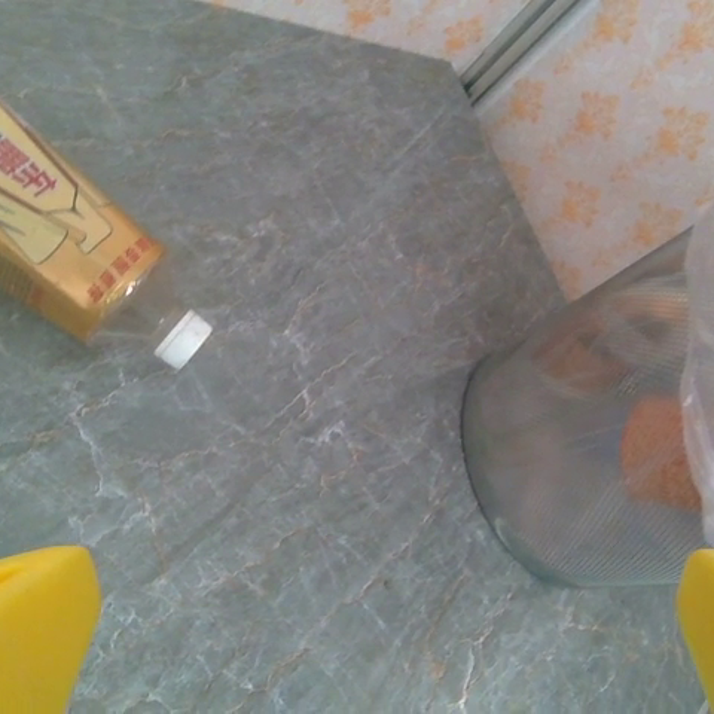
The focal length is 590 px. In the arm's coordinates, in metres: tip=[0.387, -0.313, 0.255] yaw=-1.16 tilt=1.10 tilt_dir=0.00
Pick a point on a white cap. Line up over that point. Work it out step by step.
White cap: at (189, 333)
Spot straight below the gripper: (68, 642)
Gap right in the picture ≈ 0.015 m
Gap up in the picture ≈ 0.145 m
Picture right, in the arm's axes = (cos(yaw), sin(yaw)) = (cos(-1.16), sin(-1.16)) = (0.399, -0.917)
Picture up, in the arm's axes = (-sin(yaw), cos(yaw)) = (0.917, 0.399)
Move = gap right × picture right + gap up × picture up = 0.015 × (0.399, -0.917) + 0.145 × (0.917, 0.399) = (0.139, 0.044) m
New position = tip + move = (0.387, -0.313) + (0.139, 0.044) = (0.526, -0.269) m
Length of the move = √(0.139² + 0.044²) = 0.146 m
Lined up before moving (within 0.02 m)? 0.146 ≥ 0.02, so no
